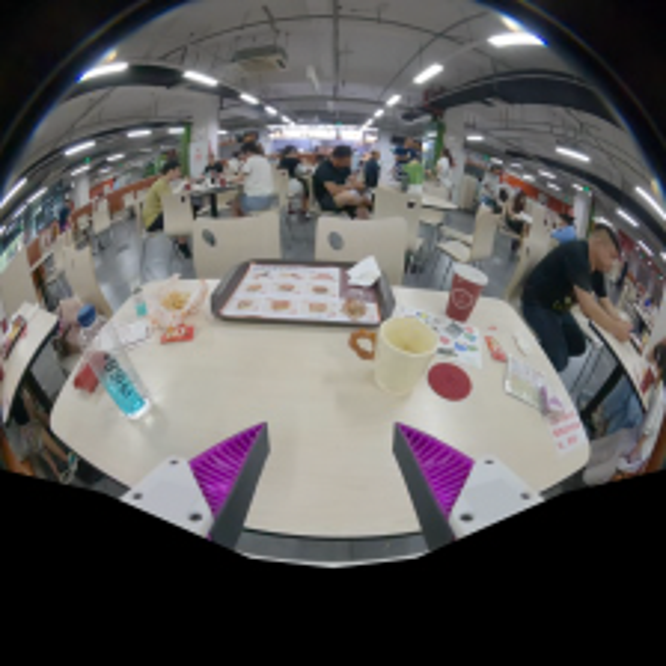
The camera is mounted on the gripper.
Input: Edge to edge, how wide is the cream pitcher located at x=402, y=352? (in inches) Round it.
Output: Side to side, the width of the cream pitcher located at x=402, y=352 is about 4 in.
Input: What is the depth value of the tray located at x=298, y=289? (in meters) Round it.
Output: The depth of the tray located at x=298, y=289 is 0.64 m.
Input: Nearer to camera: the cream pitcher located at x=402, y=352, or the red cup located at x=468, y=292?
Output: Of the cream pitcher located at x=402, y=352 and the red cup located at x=468, y=292, the lower depth value goes to the cream pitcher.
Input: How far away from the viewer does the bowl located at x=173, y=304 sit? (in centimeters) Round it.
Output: Relative to the camera, the bowl located at x=173, y=304 sits at a depth of 51 cm.
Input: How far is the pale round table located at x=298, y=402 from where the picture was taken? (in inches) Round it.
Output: The camera is separated from the pale round table located at x=298, y=402 by 15 in.
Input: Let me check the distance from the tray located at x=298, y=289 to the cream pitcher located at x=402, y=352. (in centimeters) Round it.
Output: The distance of the tray located at x=298, y=289 from the cream pitcher located at x=402, y=352 is about 37 cm.
